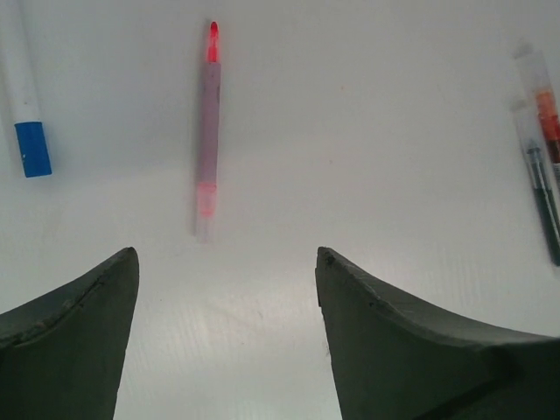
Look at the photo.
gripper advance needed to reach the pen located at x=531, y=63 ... 0.172 meters.
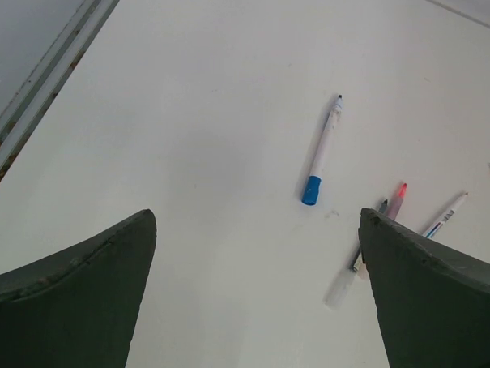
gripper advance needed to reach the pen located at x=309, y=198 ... 0.152 meters.
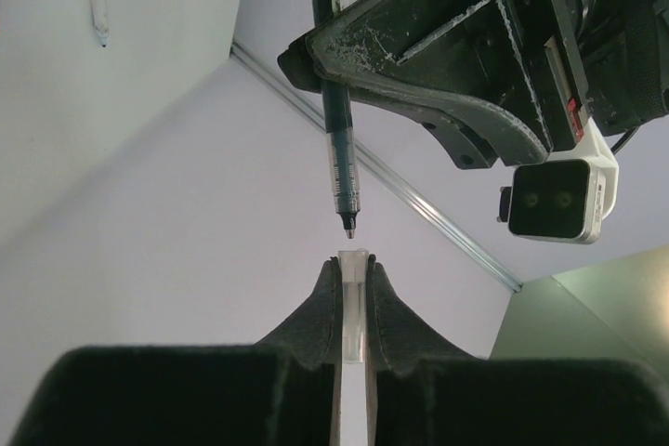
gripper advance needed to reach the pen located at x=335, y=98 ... 0.041 meters.
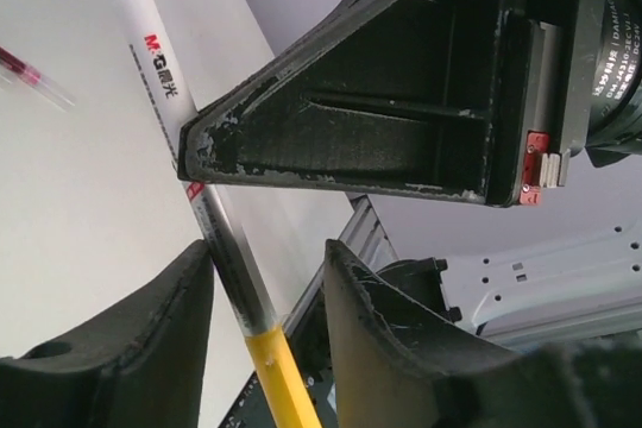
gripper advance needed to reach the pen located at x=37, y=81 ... 0.211 meters.
